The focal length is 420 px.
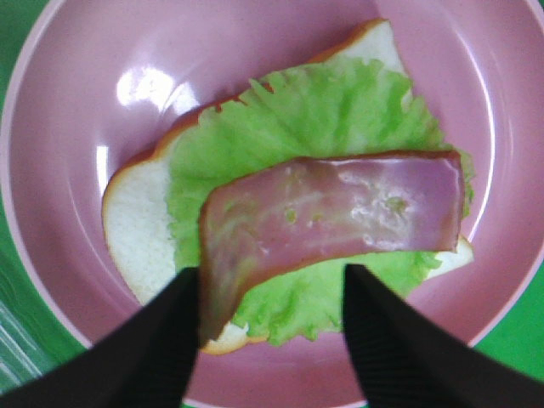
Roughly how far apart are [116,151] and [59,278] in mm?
54

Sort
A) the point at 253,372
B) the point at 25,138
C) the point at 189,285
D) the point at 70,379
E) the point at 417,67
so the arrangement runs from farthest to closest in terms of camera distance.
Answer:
1. the point at 253,372
2. the point at 417,67
3. the point at 25,138
4. the point at 189,285
5. the point at 70,379

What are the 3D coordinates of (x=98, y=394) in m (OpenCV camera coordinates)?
(-0.025, 0.031, 0.062)

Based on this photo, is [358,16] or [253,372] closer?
[358,16]

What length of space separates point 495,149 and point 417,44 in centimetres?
5.7

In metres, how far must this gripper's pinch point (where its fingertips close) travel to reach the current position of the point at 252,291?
0.052

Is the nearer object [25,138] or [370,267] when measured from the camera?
[25,138]

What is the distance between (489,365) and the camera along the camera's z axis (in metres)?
0.070

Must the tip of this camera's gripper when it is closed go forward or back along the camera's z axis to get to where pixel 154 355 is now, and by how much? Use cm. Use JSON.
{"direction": "back", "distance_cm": 4.3}

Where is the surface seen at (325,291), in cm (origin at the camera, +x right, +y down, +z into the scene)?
(2.3, 4.4, 17.5)

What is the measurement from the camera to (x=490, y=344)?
0.224m

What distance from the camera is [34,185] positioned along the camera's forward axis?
0.505 feet

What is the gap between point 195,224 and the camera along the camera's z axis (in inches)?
6.27

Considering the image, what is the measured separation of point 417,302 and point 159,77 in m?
0.153

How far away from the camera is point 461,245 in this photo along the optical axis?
6.98 inches

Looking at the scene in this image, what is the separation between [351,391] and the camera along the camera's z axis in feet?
0.628

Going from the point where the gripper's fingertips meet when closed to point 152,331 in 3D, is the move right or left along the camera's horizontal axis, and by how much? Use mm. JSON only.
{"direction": "left", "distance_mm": 23}

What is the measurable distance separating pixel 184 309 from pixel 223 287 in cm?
2.1

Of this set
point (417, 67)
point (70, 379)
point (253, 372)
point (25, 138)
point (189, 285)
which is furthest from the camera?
point (253, 372)

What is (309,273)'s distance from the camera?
0.563 ft

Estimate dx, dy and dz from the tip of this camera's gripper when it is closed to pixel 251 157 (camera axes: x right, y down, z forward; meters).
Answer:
(-0.007, -0.042, 0.032)

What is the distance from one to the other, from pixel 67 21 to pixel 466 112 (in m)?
0.152

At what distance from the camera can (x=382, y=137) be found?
0.509 ft

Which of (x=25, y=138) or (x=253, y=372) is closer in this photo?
(x=25, y=138)

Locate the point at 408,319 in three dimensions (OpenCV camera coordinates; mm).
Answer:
(29, 28, 87)

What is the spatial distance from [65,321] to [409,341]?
0.138 m

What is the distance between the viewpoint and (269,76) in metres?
0.142
